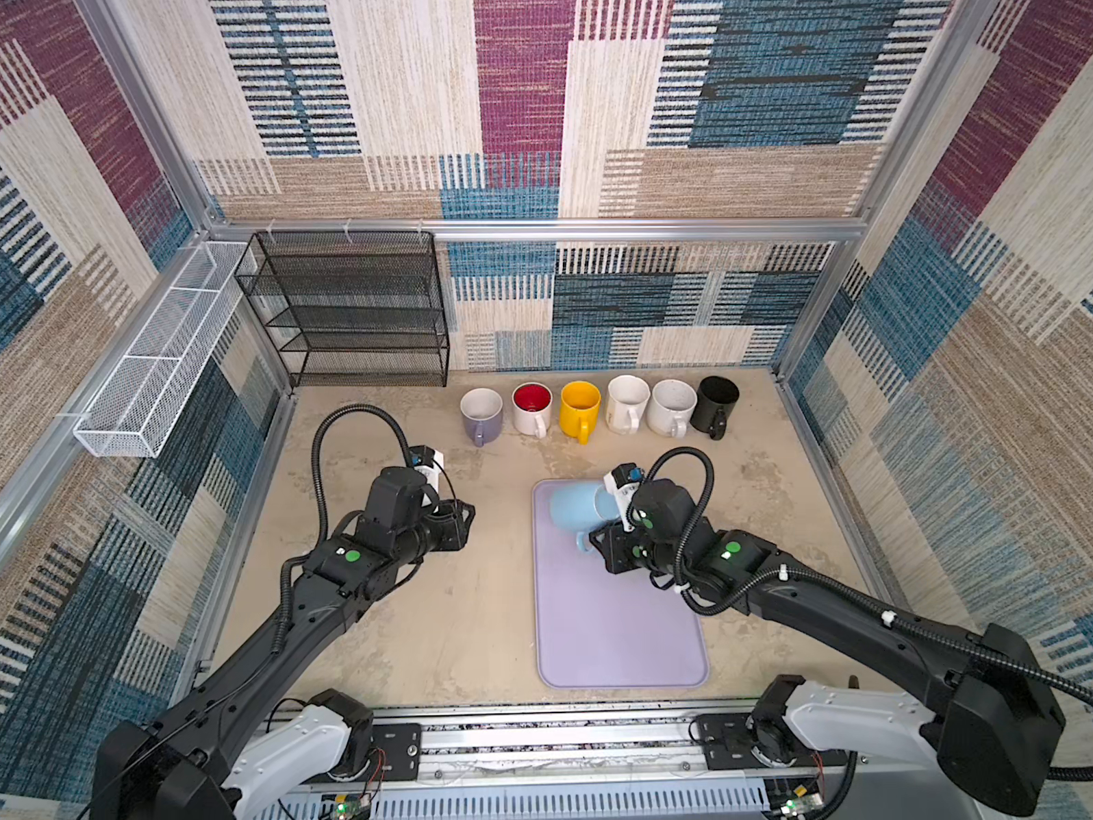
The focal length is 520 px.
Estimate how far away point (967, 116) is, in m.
0.757
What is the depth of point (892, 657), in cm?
45.8
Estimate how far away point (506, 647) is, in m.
0.836
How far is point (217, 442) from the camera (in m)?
0.990
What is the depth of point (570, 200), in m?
0.945
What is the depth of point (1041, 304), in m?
0.651
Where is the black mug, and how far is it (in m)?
(717, 394), 1.070 m
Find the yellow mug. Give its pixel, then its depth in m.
(581, 399), 1.092 m
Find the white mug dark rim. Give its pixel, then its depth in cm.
(532, 401), 110.3 cm
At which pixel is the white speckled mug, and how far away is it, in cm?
(673, 401), 111.1 cm
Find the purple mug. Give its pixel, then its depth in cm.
(481, 407), 109.7 cm
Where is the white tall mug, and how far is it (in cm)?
(629, 393), 107.8 cm
